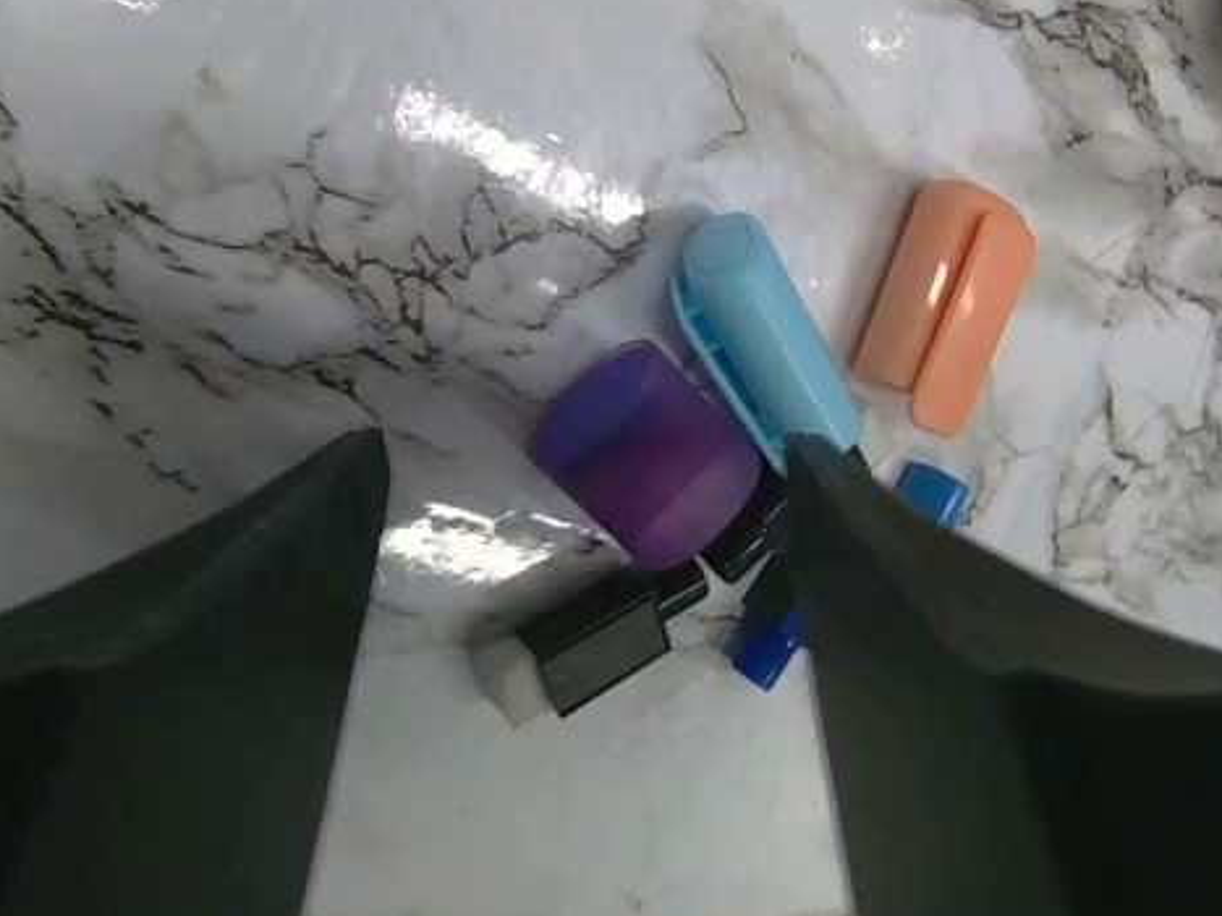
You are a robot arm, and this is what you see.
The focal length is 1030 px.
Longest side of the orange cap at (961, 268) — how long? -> I'd say 3.8cm.
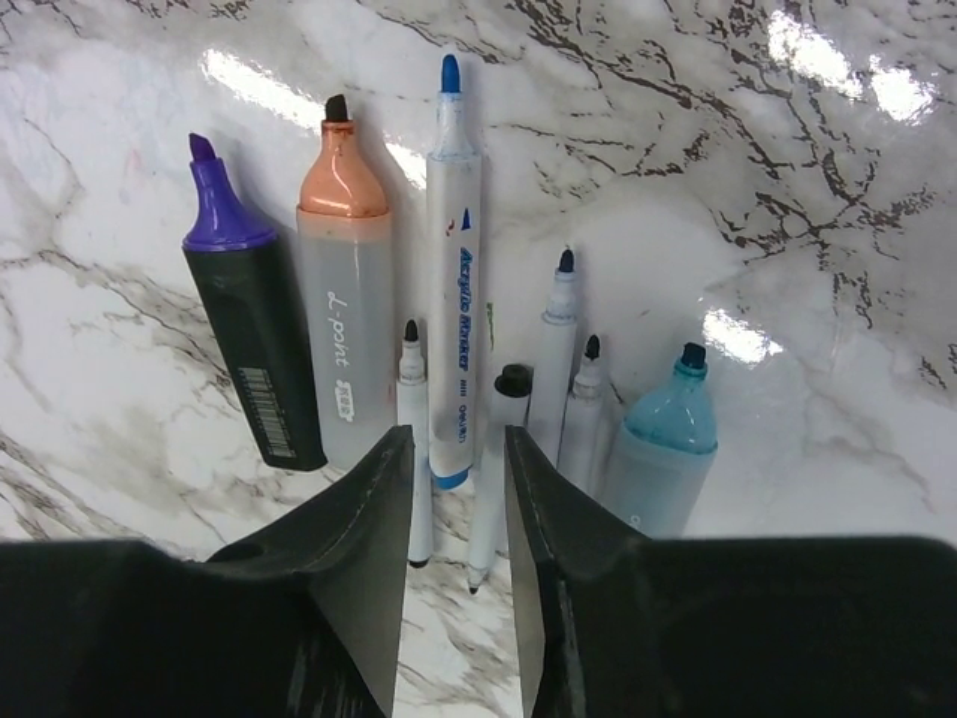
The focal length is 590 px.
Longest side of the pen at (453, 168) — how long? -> I'd say 11.0cm.
